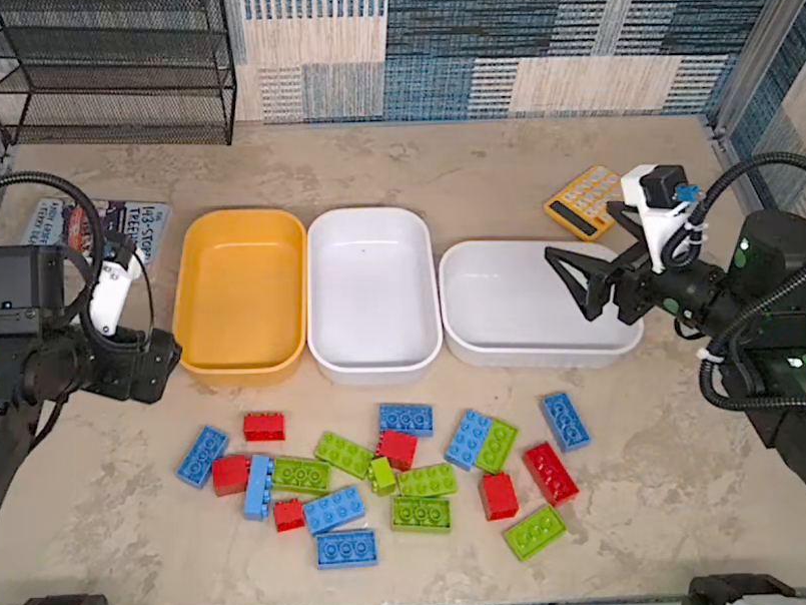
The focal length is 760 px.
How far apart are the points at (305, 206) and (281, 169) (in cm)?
8.5
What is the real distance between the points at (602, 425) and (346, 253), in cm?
39.5
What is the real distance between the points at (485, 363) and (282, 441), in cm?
26.7
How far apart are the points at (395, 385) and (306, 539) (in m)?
0.212
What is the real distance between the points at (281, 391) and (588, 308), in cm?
41.1
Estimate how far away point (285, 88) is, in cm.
122.3
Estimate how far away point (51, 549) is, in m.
0.830
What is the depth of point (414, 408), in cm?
91.2
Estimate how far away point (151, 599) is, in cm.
79.5
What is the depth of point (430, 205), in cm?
112.2
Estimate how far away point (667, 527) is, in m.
0.841
